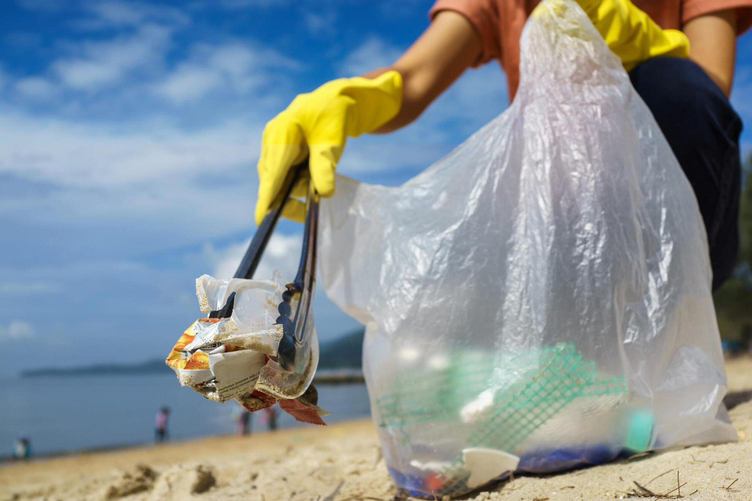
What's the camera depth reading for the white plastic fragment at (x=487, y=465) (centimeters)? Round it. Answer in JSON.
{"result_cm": 63}

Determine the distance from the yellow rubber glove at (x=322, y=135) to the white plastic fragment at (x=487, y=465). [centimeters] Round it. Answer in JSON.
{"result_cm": 36}

